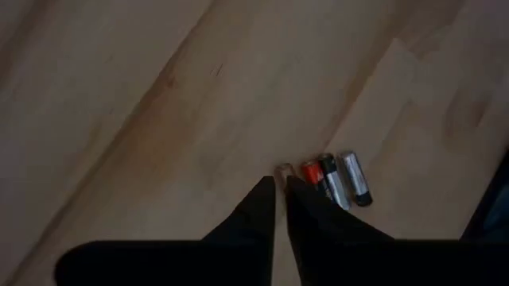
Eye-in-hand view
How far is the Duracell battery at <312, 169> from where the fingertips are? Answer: 10.5 cm.
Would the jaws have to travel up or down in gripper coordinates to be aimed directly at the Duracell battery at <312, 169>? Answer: Down.
